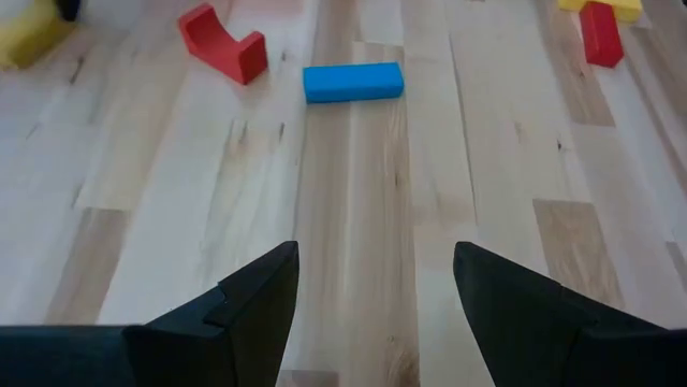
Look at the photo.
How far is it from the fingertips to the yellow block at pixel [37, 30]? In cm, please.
32 cm
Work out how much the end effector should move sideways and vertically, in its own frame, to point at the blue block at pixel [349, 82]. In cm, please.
1 cm to the left / 5 cm up
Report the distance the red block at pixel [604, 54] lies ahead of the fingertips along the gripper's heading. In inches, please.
9 in
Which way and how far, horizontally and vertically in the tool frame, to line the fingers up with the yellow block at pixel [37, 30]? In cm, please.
24 cm to the left / 8 cm up
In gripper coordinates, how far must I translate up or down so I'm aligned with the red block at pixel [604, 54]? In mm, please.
71 mm up
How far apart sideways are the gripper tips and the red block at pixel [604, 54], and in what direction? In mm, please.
222 mm to the right
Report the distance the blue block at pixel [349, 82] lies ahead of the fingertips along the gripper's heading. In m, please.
0.18 m
